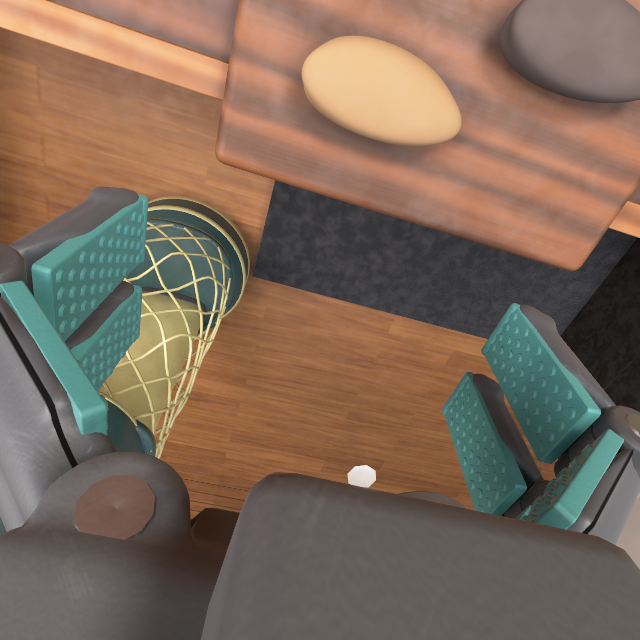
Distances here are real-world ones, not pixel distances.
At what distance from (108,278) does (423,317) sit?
78.66 inches

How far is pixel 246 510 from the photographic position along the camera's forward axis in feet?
0.090

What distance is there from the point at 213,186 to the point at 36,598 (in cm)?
181.0

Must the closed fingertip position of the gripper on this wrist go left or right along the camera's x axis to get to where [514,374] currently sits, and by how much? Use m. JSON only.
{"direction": "right", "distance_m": 0.058}

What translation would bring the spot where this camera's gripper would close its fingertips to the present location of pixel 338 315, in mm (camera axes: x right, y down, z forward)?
(93, -22, 1918)

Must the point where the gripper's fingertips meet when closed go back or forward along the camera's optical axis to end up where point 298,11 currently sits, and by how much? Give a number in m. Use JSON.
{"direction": "forward", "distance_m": 0.285}

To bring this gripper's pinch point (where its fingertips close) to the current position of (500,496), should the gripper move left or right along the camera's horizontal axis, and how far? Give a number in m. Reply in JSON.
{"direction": "right", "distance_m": 0.050}

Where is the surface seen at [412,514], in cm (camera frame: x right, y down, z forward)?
(0.7, 1.4, 2.9)

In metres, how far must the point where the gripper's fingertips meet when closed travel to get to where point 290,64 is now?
0.415

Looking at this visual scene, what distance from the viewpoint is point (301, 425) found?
8.228 ft

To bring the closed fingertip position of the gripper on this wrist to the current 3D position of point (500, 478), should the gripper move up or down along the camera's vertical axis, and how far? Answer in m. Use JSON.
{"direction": "down", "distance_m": 0.045}

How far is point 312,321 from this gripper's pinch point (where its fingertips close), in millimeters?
1940

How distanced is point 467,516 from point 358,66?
0.459 meters

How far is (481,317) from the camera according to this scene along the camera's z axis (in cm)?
201.8

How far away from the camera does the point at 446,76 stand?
0.451m

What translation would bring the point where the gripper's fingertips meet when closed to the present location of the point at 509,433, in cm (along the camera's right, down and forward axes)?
(5.8, 3.4, -1.2)

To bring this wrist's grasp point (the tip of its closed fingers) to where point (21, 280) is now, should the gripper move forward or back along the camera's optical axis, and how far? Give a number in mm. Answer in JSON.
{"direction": "back", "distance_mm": 61}

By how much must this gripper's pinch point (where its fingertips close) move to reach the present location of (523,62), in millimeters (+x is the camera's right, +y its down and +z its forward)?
(204, -257, 277)

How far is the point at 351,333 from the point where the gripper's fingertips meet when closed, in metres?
1.987

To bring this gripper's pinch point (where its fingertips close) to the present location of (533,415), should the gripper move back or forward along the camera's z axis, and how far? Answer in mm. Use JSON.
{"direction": "back", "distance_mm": 28}
